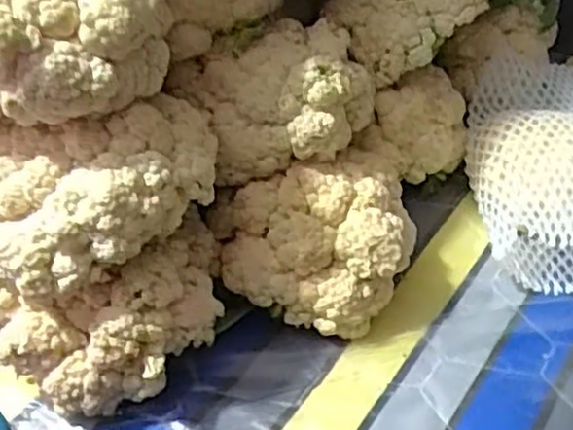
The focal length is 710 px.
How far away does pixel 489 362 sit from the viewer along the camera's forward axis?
0.605m

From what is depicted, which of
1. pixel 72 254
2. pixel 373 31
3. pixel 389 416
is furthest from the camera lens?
pixel 373 31

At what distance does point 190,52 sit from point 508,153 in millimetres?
316

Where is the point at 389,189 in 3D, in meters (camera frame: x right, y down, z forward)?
(0.091, -0.023, 0.630)

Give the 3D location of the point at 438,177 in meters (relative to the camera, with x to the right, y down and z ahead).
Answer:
(0.155, -0.038, 0.727)

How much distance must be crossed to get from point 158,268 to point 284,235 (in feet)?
0.359

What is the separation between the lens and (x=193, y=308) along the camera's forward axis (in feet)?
1.790

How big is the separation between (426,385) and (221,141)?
0.863 ft

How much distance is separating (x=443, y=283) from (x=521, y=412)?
5.38 inches

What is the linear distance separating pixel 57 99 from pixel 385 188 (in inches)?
11.14

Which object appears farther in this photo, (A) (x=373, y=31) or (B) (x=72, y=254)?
(A) (x=373, y=31)

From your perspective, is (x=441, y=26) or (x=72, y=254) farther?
(x=441, y=26)

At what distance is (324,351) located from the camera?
0.607 metres

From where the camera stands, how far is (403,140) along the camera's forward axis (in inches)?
26.73

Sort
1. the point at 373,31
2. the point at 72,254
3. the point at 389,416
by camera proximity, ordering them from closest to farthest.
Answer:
the point at 72,254 < the point at 389,416 < the point at 373,31

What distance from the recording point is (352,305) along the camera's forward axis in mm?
587

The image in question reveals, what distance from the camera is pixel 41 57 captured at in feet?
1.419

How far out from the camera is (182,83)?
597mm

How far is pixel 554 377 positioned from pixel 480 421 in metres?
0.084

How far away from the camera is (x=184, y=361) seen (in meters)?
0.587

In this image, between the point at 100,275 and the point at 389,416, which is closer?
the point at 100,275

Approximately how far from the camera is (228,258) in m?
0.606

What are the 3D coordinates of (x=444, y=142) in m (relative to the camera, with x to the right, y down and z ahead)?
(0.154, -0.071, 0.694)
